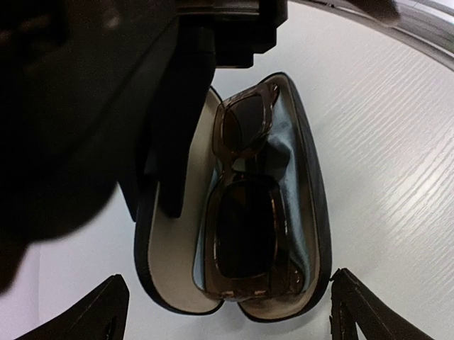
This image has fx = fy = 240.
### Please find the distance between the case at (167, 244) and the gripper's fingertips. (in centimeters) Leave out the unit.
3

